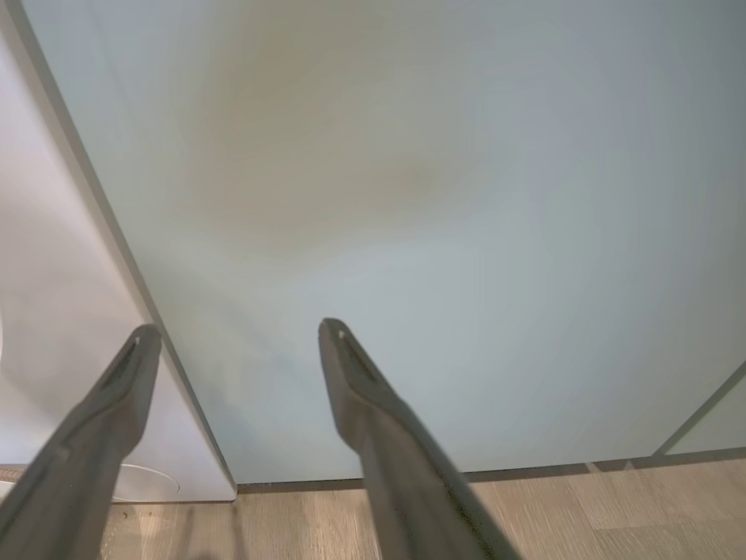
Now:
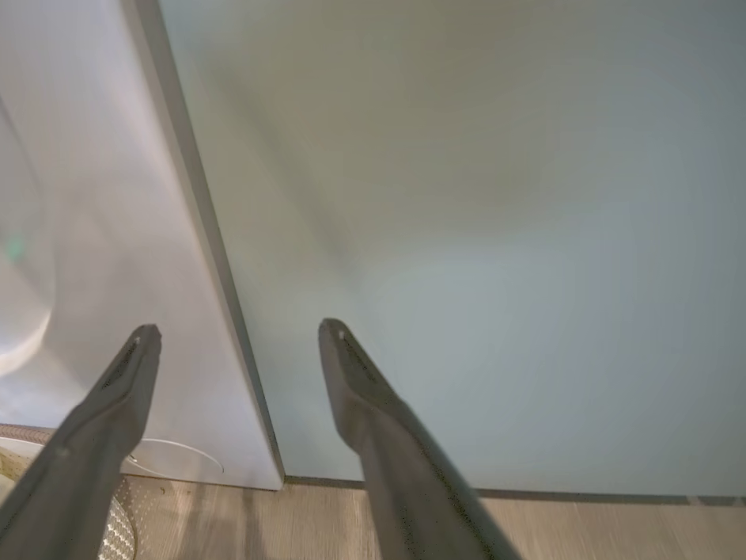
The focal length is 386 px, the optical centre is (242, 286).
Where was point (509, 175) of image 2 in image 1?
[356, 224]
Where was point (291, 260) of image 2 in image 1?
[206, 297]
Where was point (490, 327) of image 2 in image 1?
[374, 337]
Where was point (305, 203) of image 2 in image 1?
[209, 252]
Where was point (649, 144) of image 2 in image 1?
[453, 196]
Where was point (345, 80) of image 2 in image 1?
[222, 164]
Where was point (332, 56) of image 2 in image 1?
[209, 148]
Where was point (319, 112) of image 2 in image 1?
[207, 186]
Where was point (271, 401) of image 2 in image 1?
[211, 416]
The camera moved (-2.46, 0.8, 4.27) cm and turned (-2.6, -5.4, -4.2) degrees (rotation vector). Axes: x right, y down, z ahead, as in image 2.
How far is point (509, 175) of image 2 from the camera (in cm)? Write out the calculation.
In image 1: (356, 224)
Lens distortion: small
With the camera's turn undone = (356, 224) rotated by (2.6, 5.4, 4.2) degrees = (403, 214)
Shift in x = 403 - 509 = -106 px
Pixels from centre = 403 - 242 = 161 px
Depth = (focal length * move right - pixels from centre * move ahead) / shift = (386 * (-2.46) - 161 * 4.27) / (-106) = (-949.56 - 687.47) / (-106) = -1637.03 / (-106) = 15.4 cm
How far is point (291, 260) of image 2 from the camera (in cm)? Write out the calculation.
In image 1: (206, 297)
Lens distortion: small
With the camera's turn undone = (206, 297) rotated by (2.6, 5.4, 4.2) degrees = (242, 278)
Shift in x = 242 - 291 = -49 px
Pixels from centre = 242 - 242 = 0 px
Depth = (focal length * move right - pixels from centre * move ahead) / shift = (386 * (-2.46) - 0 * 4.27) / (-49) = (-949.56 - 0) / (-49) = -949.56 / (-49) = 19.4 cm
